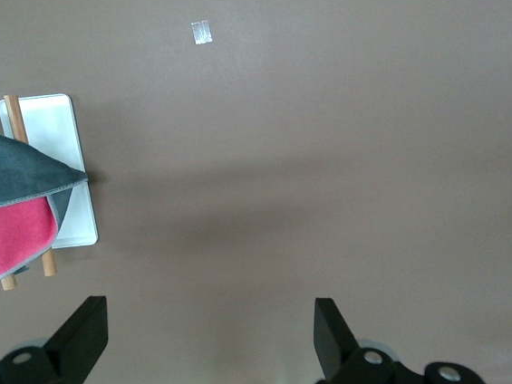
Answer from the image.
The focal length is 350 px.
Measured from the fingertips, the cloth at [17, 187] is 37.1cm away.
